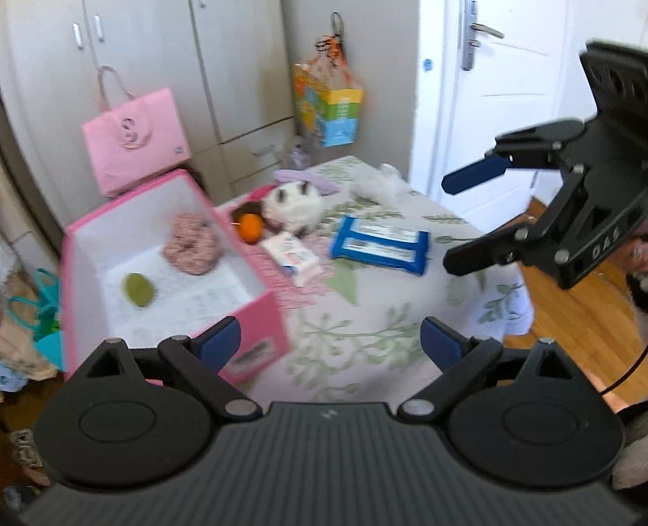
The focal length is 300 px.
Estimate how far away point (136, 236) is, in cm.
40.2
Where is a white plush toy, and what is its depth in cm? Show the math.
Location: (293, 207)
Edges: (262, 210), (323, 207)
Size in the image = sqrt((323 - 262)^2 + (210 - 207)^2) = 61 px
True size ≈ 8.7 cm
Depth = focal length * true size / size in the image = 300 * 8.7 / 61 = 42.8 cm
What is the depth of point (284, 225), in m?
0.415
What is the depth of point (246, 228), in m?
0.416
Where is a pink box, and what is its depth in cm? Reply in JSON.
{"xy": [118, 240], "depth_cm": 38.4}
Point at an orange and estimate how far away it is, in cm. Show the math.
Location: (250, 223)
Edges: (248, 243), (252, 213)
Size in the image = sqrt((252 - 248)^2 + (243 - 213)^2) = 30 px
True size ≈ 4.3 cm
Depth = focal length * true size / size in the image = 300 * 4.3 / 30 = 43.0 cm
